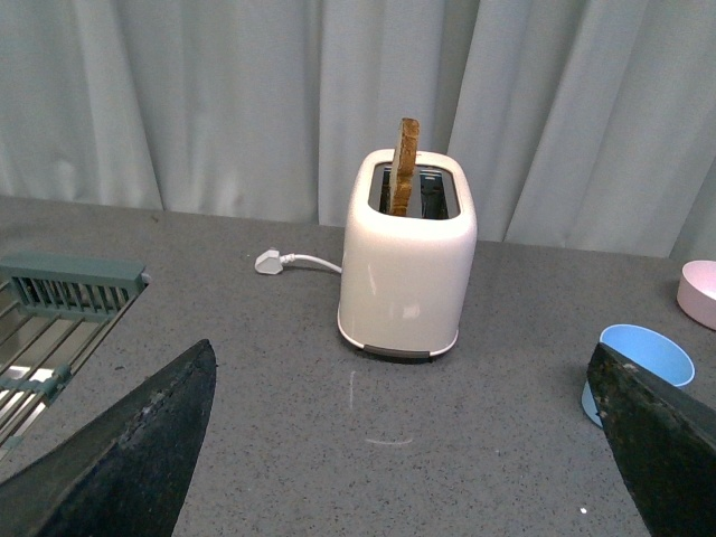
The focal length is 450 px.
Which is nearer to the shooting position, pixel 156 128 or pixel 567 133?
pixel 567 133

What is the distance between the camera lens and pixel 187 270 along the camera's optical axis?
0.616 meters

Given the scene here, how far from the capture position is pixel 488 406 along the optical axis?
443mm

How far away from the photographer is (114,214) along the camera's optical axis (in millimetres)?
750

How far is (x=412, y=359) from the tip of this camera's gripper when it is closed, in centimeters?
39.9

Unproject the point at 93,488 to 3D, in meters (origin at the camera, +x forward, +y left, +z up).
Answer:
(0.061, 0.036, -0.029)

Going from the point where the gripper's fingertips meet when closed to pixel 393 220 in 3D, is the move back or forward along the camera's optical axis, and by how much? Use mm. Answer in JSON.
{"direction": "forward", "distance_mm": 303}

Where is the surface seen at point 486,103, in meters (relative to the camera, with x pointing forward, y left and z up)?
(0.600, -0.173, 0.231)

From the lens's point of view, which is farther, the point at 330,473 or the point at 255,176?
the point at 255,176

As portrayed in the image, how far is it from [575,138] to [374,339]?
40.5 cm

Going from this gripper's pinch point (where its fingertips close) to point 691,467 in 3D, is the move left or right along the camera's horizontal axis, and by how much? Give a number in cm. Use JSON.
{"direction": "right", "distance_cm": 4.4}

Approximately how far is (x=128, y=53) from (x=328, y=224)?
0.381 m

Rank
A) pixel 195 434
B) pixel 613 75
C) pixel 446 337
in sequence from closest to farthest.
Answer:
1. pixel 195 434
2. pixel 446 337
3. pixel 613 75

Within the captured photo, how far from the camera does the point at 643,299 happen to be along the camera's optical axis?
24.27 inches

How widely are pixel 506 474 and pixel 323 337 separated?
0.767 feet

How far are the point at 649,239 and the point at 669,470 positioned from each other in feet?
2.439

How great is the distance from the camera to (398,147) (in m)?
0.437

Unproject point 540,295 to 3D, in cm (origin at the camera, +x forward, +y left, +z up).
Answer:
(60.7, -25.0, -2.9)

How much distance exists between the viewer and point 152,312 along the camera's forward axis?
538 mm

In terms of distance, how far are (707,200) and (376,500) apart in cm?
66.8

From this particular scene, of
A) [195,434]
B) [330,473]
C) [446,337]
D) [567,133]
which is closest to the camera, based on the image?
[195,434]

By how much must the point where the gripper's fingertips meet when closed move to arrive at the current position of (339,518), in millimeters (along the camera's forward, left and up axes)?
(243, 24, -171)

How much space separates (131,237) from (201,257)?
0.136 metres

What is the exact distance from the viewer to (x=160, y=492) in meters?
0.077

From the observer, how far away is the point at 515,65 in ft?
1.895

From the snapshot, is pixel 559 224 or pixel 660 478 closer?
pixel 660 478

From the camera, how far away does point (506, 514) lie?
1.165 feet
